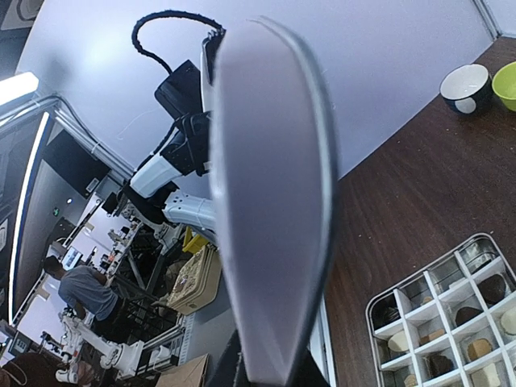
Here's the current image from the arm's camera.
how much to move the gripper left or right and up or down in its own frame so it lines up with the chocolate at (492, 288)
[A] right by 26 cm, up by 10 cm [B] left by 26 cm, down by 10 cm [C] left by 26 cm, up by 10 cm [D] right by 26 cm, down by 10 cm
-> D
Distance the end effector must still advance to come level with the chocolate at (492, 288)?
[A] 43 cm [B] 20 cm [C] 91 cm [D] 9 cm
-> D
